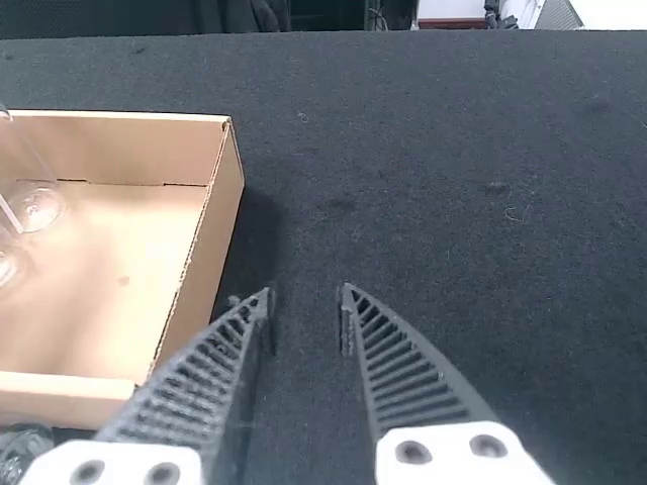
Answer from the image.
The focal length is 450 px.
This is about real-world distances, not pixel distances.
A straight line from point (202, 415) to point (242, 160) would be 22 cm long.
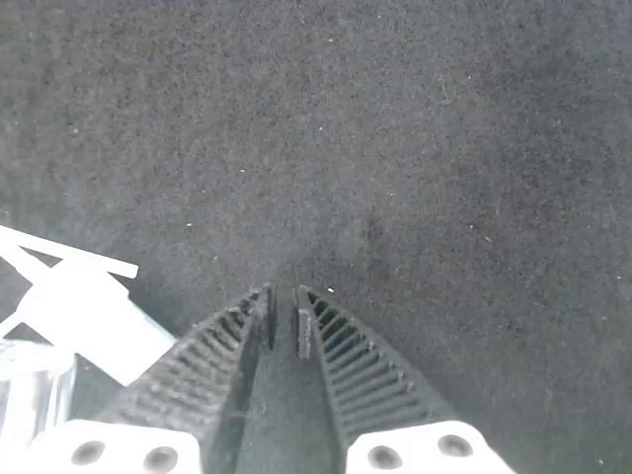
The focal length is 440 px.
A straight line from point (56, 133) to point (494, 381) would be 18 cm long.
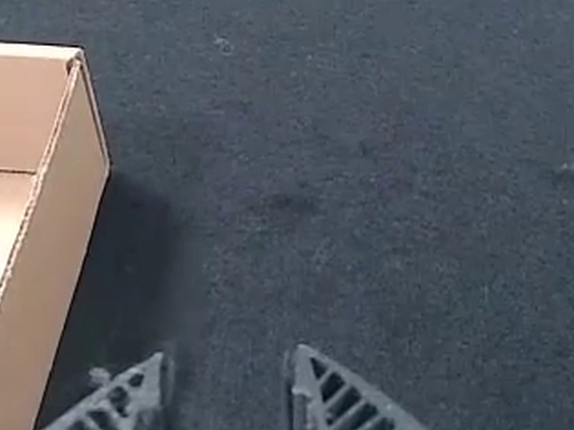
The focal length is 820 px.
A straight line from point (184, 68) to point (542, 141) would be 13 cm long.
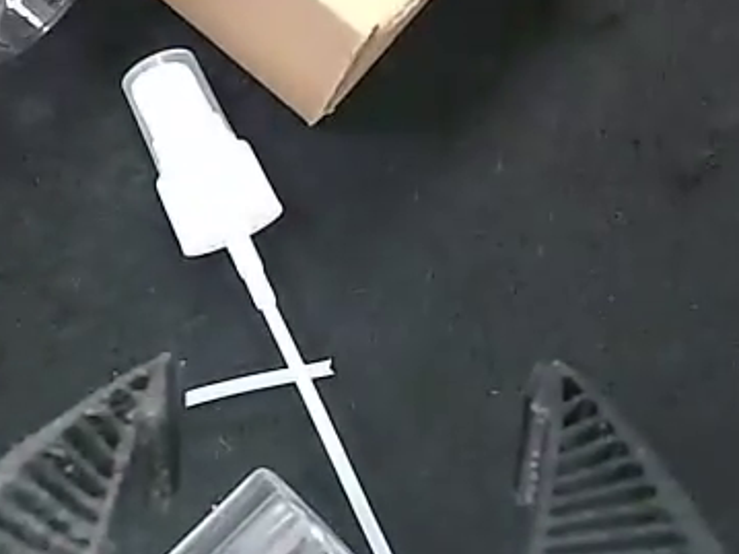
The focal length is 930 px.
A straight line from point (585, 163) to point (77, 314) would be 12 cm long.
